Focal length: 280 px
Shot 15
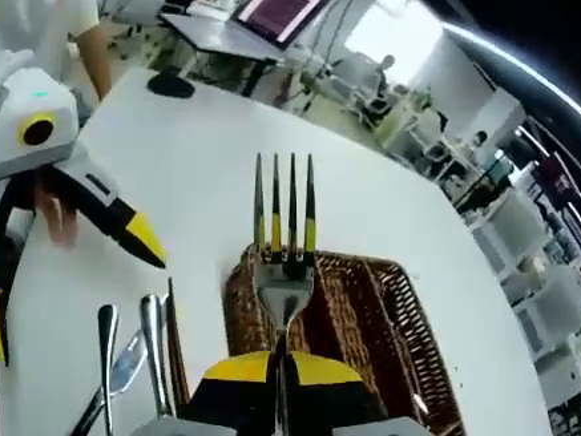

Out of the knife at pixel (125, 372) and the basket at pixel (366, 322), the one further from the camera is the basket.
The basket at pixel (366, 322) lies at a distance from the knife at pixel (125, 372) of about 10.6in.
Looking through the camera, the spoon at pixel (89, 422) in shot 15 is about 5.0in away.
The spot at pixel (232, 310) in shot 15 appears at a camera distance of 10.1in.
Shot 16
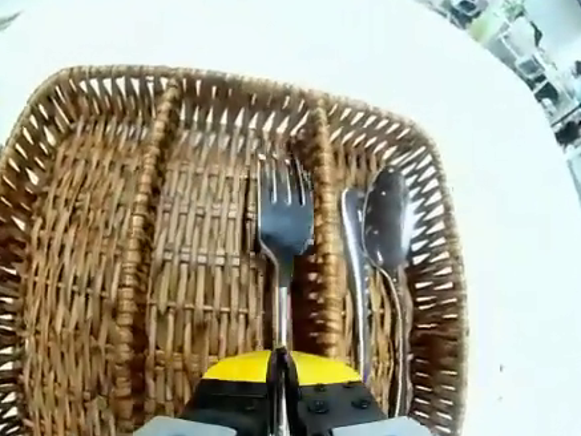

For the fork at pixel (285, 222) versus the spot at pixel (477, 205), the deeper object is the spot at pixel (477, 205).
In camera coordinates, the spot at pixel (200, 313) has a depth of 5.2in.
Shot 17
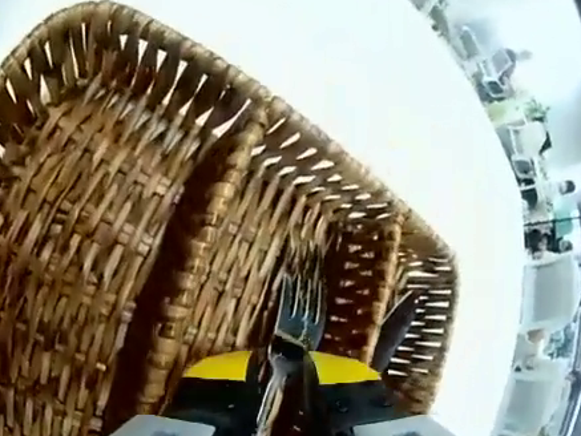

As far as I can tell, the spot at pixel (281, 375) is 4.7in from the camera.
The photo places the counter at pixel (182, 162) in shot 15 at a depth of 15.0in.
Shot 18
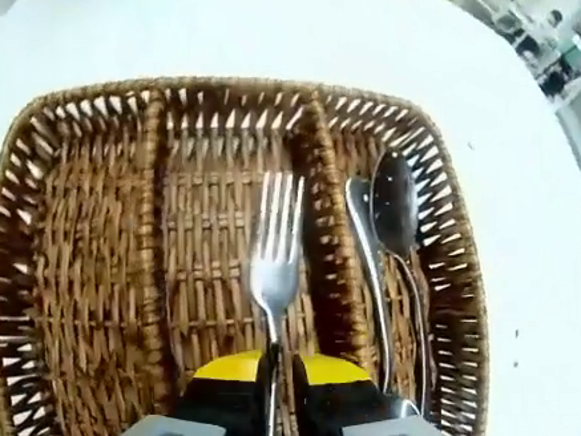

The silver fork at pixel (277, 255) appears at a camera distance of 5.3in.
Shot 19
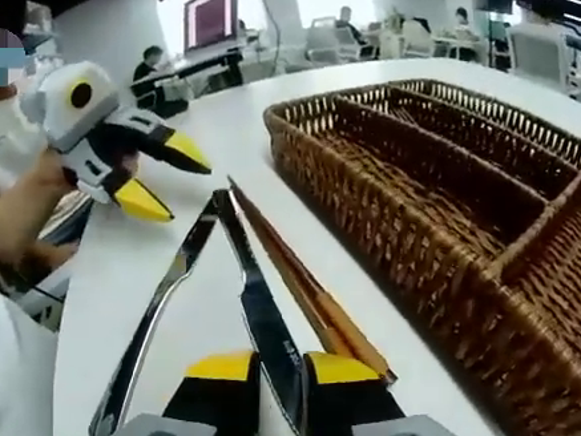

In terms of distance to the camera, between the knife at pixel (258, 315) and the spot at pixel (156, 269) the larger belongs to the spot at pixel (156, 269).
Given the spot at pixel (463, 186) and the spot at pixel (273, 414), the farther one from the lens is the spot at pixel (463, 186).
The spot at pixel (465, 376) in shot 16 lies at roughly 4.7in from the camera.
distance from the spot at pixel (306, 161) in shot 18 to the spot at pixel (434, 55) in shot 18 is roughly 11.4in
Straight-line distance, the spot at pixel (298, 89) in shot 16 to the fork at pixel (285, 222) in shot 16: 3.1in.
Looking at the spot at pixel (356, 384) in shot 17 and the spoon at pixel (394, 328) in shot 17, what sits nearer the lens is the spot at pixel (356, 384) in shot 17.
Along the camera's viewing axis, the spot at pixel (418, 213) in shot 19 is 4.2in out.
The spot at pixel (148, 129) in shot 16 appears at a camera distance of 6.2in.
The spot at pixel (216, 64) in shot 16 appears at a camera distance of 7.8in.
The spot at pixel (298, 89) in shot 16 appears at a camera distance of 6.0in.
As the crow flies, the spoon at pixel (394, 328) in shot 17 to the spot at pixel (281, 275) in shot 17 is 3.3in.
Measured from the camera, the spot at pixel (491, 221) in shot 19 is 6.1in away.
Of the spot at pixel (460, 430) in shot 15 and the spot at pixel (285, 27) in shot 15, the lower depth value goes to the spot at pixel (460, 430) in shot 15.
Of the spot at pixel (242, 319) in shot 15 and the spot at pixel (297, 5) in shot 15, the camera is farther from the spot at pixel (297, 5) in shot 15.
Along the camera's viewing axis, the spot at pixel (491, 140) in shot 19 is 7.8in out.
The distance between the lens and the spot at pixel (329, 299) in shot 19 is 5.6in.
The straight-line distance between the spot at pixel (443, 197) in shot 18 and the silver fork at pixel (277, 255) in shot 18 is 4.3in.
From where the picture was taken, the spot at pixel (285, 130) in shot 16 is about 7.0in away.
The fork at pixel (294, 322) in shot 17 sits 4.8in from the camera.
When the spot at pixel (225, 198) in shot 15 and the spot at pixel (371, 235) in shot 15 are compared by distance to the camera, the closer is the spot at pixel (225, 198) in shot 15.
